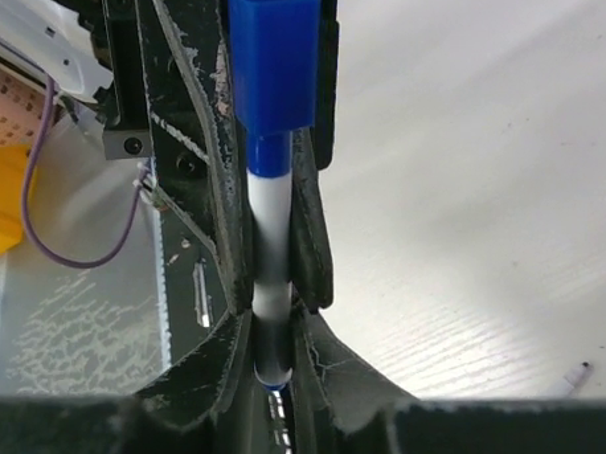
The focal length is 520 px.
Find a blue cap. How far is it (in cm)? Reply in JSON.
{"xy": [273, 13], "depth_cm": 8.3}
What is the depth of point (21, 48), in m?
0.433
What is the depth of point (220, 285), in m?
0.484
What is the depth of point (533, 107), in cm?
36.2
